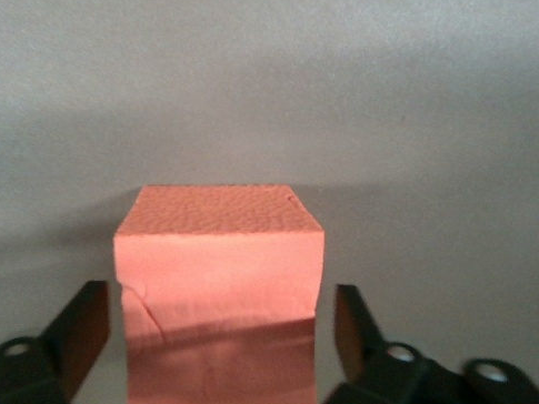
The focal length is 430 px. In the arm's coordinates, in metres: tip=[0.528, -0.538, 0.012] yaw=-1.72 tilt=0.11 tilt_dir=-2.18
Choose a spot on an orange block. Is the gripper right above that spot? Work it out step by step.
Orange block: at (218, 256)
Spot straight below the gripper: (222, 312)
Error right in the image ~ -0.002 m
Error up in the image ~ 0.038 m
Image right, in the arm's axes = (cos(yaw), sin(yaw)) = (cos(-1.72), sin(-1.72)) = (-0.149, -0.989)
Image up, in the arm's axes = (-sin(yaw), cos(yaw)) = (0.989, -0.149)
Move = error right * image right + error up * image up = -0.002 * (-0.149, -0.989) + 0.038 * (0.989, -0.149) = (0.038, -0.004) m
Target = tip + move = (0.528, -0.538) + (0.038, -0.004) = (0.566, -0.542) m
Length of the move = sqrt(0.038**2 + (-0.004)**2) = 0.038 m
Lined up (within 0.02 m)? 0.038 >= 0.02, so no
